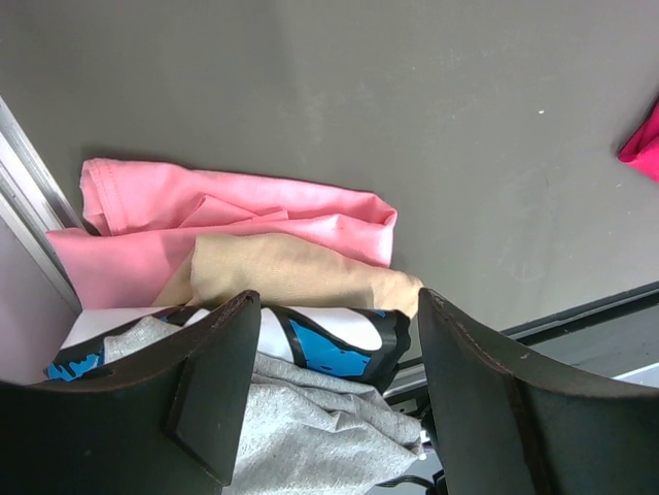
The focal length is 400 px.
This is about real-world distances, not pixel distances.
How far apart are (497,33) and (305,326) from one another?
0.701 ft

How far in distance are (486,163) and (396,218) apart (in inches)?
3.03

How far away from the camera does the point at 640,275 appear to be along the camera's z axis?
424mm

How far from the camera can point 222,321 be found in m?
0.109

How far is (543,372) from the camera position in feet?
0.244

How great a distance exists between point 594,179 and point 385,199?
0.607 ft

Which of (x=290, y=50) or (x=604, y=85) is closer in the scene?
(x=290, y=50)

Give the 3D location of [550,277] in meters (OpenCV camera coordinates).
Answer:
(0.209, 0.029, 0.388)

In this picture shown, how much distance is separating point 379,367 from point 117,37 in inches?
9.55

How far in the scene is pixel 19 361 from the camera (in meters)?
0.267

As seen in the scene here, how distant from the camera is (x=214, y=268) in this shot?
0.224 meters

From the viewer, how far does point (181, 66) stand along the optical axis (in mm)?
214

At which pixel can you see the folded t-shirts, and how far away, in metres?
(257, 237), 0.233 metres

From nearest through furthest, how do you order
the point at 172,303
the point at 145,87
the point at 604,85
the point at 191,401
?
the point at 191,401, the point at 145,87, the point at 172,303, the point at 604,85

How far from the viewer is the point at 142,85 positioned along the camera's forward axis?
0.215 metres

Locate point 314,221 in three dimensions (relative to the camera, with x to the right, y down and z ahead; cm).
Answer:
(-1.3, -1.8, 26.8)

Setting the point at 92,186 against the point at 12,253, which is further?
the point at 12,253

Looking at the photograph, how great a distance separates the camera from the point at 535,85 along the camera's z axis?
0.888ft
